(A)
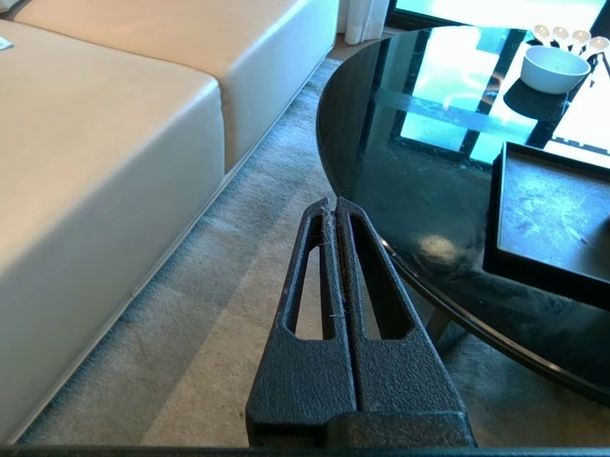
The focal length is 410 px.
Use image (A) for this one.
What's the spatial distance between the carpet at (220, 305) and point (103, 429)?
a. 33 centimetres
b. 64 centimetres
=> a
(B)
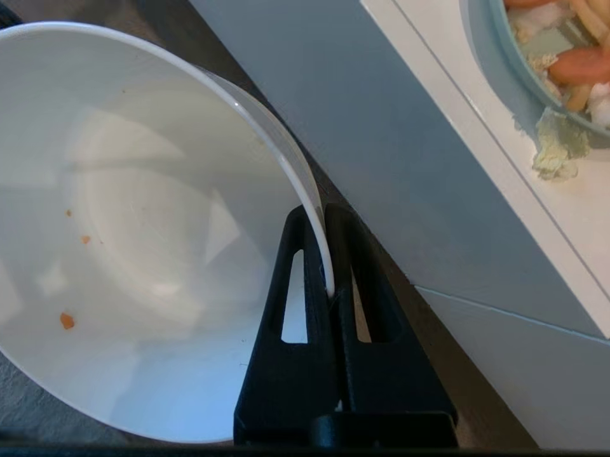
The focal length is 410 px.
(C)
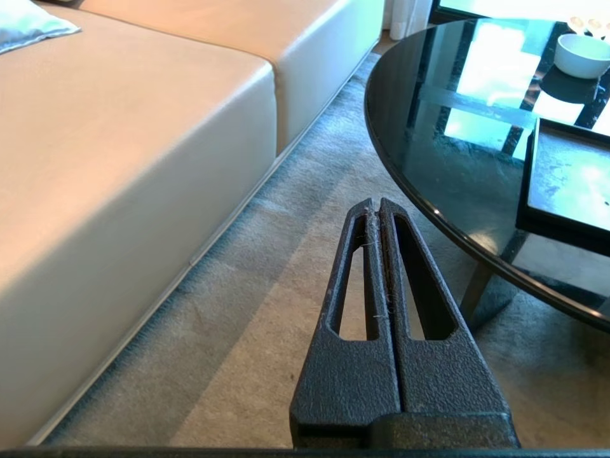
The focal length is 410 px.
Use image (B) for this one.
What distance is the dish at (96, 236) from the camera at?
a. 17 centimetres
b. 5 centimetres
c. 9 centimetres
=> a
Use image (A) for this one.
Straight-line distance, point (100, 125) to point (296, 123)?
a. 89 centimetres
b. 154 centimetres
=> a
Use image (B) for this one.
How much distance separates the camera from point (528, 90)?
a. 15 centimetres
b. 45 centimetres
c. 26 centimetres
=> c
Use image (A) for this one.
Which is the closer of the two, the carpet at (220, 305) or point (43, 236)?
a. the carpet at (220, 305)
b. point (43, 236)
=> b
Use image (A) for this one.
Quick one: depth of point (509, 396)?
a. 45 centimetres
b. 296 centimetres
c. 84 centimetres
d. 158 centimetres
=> c
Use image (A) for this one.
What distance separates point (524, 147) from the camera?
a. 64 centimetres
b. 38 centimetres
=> a
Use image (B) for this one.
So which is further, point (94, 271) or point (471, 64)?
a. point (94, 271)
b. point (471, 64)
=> b
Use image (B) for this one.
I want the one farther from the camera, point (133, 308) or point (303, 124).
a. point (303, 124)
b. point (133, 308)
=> a
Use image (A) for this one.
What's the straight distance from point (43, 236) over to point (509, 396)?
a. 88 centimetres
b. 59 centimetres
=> a
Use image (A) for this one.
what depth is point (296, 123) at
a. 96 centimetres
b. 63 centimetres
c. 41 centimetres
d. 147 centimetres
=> d
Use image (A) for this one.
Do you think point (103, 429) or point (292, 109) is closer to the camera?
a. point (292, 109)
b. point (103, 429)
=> b
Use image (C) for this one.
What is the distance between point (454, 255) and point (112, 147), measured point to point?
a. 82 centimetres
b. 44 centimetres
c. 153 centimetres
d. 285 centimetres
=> a
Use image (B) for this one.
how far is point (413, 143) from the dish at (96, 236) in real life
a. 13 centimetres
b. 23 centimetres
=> b
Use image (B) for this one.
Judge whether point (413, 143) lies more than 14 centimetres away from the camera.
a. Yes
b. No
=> a
